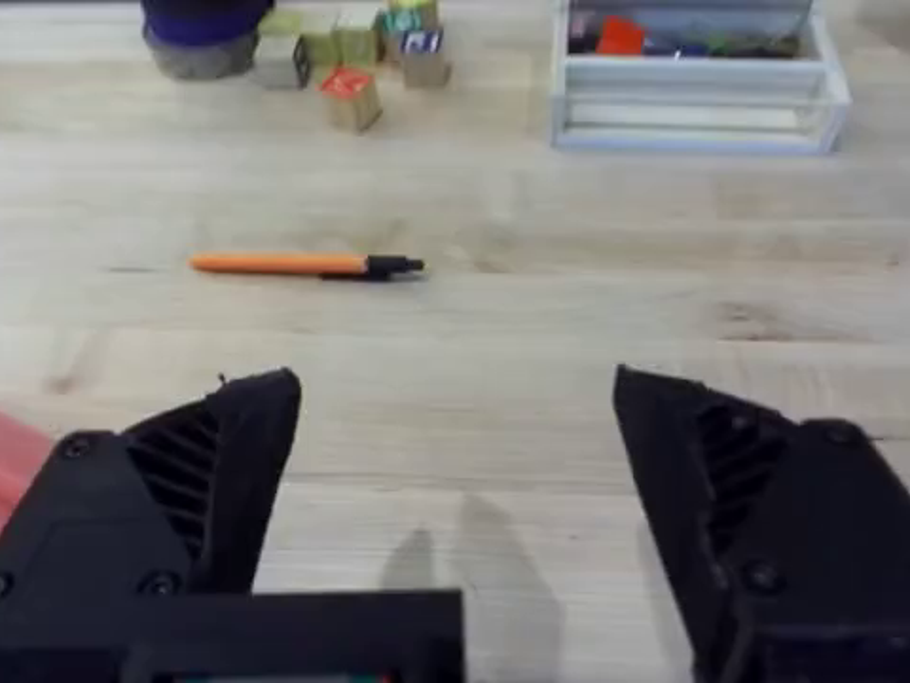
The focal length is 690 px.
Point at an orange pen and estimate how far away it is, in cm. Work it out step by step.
Pixel: (304, 266)
Edges: (190, 265), (423, 268)
Apparent span = sqrt((423 - 190)^2 + (268 - 265)^2) = 233 px
Actual span ≈ 14.6 cm
Distance = focal length * actual span / apparent span = 690 * 14.6 / 233 = 43.2 cm
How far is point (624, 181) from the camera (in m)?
0.453
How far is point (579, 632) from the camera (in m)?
0.299
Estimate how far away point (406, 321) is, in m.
0.398
